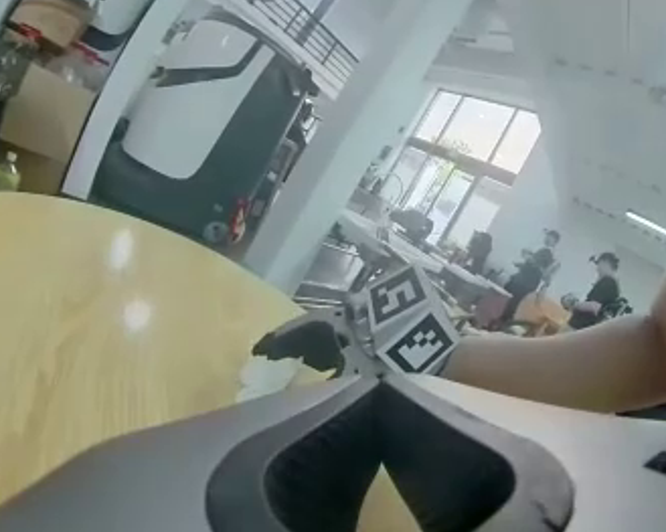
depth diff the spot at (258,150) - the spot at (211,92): 0.26 m
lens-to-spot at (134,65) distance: 0.85 m
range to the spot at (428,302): 0.25 m
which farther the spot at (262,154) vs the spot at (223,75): the spot at (262,154)
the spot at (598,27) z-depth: 1.27 m
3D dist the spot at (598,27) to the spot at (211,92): 2.59 m
